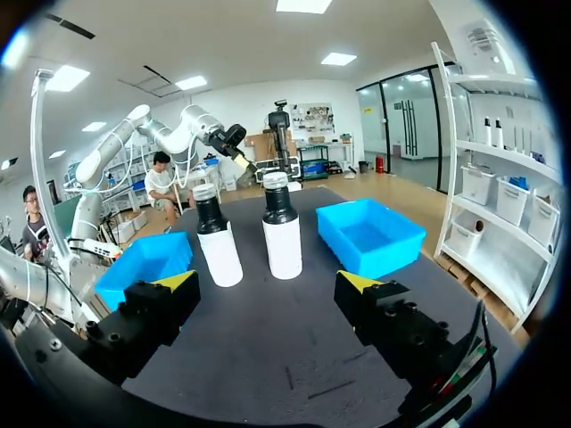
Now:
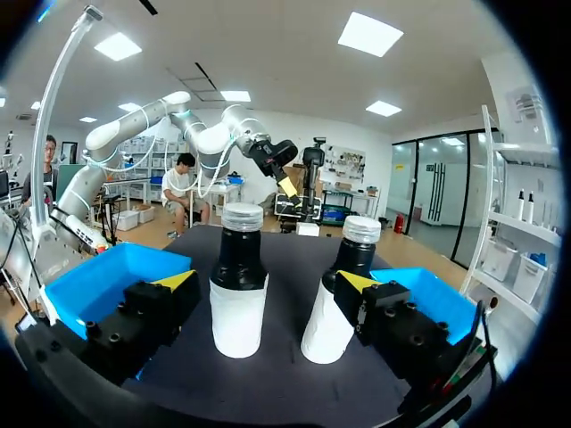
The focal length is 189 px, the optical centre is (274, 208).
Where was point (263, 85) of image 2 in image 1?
[214, 65]
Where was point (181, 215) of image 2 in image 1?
[171, 209]
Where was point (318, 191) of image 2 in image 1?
[292, 150]
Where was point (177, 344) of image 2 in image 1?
hidden
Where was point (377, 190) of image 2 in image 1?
[351, 136]
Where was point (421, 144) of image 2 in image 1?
[385, 84]
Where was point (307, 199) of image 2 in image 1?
[282, 160]
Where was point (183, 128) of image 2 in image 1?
[151, 136]
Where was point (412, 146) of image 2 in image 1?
[376, 89]
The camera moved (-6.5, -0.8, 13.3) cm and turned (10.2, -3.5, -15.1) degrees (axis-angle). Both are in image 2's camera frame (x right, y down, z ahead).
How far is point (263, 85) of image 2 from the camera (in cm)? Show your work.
In image 1: (214, 65)
Lens distortion: too large to triangulate
Depth ≈ 285.0 cm
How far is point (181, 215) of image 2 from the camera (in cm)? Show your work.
In image 1: (171, 209)
Lens distortion: too large to triangulate
Depth ≈ 203.5 cm
